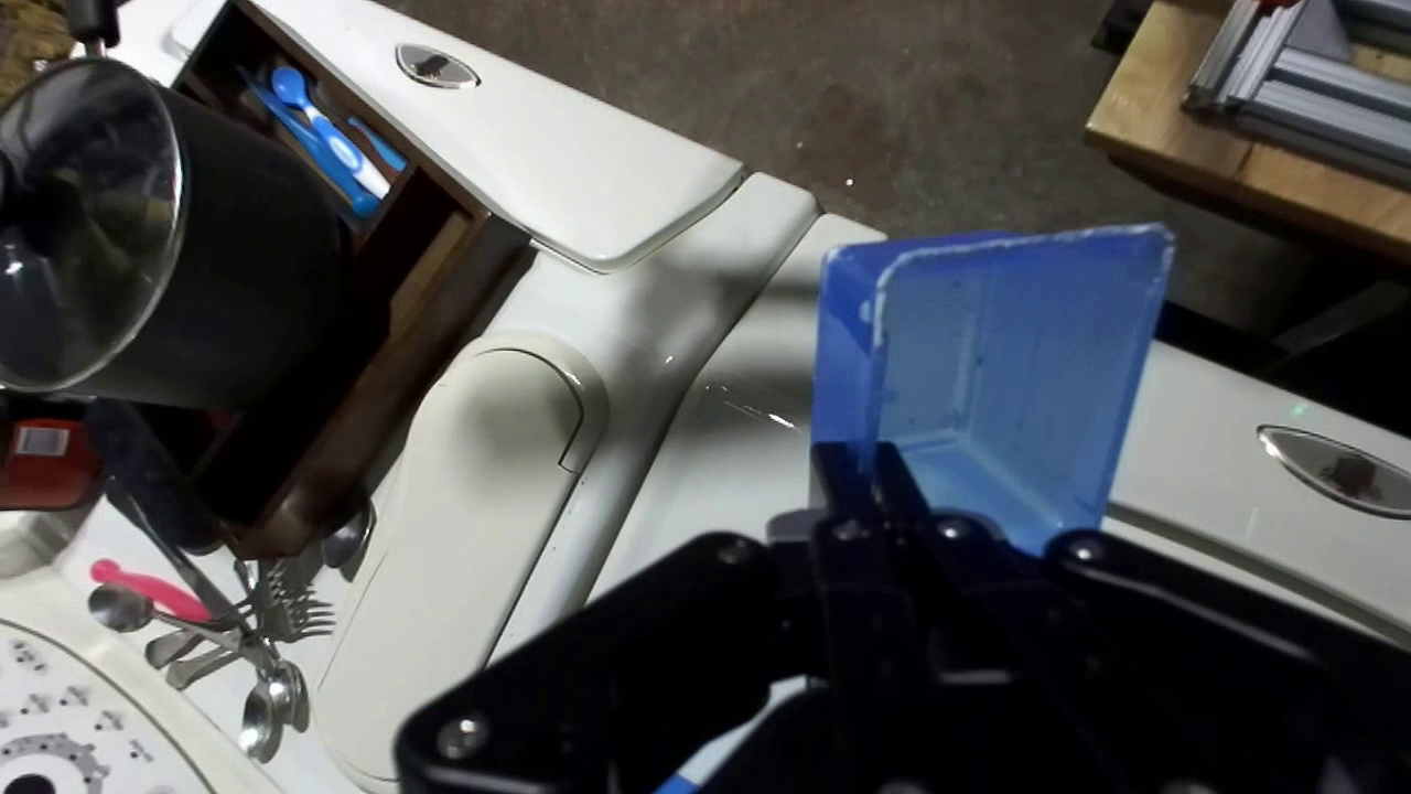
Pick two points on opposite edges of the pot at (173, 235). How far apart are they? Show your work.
Real size ≈ 18.0 cm
Edges: (171, 92), (171, 405)
Size in pixels = 405 - 92 = 313 px
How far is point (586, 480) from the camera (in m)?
0.51
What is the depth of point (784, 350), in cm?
49.8
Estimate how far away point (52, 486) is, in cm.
64.0
